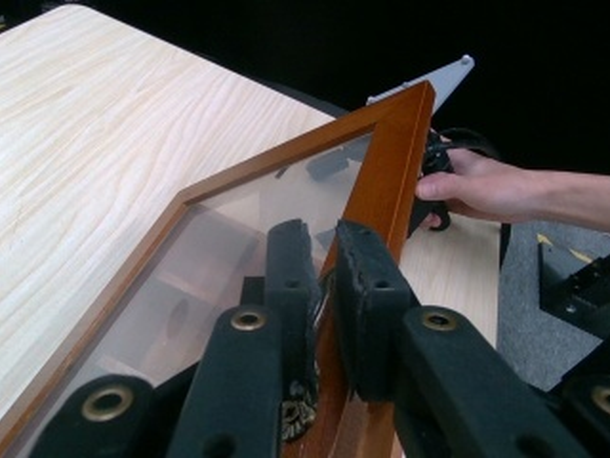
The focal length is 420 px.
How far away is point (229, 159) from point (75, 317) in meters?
0.215

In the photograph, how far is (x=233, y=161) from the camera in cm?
42.8

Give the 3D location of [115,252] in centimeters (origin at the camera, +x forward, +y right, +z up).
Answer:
(32.5, -15.4, -1.9)

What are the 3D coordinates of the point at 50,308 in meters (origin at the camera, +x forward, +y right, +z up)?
(0.284, -0.183, -0.057)

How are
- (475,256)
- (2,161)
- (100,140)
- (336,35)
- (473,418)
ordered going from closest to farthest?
(473,418) → (2,161) → (100,140) → (475,256) → (336,35)

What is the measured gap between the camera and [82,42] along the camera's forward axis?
0.470 m

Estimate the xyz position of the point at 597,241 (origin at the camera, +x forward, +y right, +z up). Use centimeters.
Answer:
(177.2, 120.5, -5.1)

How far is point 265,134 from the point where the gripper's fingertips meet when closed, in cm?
37.5

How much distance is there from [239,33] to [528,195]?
2.324 feet

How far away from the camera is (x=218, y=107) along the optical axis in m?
0.471

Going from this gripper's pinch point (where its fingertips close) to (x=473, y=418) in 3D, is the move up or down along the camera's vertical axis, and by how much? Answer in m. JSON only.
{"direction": "down", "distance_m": 0.016}

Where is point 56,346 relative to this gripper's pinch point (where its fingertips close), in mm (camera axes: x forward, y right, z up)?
(158, -173, -73)

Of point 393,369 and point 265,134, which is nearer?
point 393,369

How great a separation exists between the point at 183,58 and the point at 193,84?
2.16 inches

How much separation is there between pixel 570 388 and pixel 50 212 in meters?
0.367

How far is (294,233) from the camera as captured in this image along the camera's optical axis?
4.08 inches

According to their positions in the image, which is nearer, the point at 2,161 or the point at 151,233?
the point at 151,233

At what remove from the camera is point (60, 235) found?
12.57 inches

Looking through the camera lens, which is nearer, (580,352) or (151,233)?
(151,233)

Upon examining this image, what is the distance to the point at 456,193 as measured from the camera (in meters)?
0.351

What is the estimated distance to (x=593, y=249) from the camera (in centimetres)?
173.3

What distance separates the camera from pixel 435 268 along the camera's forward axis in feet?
1.385

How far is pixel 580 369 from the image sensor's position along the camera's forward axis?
52.2 centimetres

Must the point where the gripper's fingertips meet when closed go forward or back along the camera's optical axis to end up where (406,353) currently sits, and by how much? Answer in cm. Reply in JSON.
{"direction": "back", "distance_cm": 4.2}

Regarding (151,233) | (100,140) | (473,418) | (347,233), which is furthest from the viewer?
(100,140)

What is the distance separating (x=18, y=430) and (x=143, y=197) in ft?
0.671

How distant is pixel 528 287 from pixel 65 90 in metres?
1.546
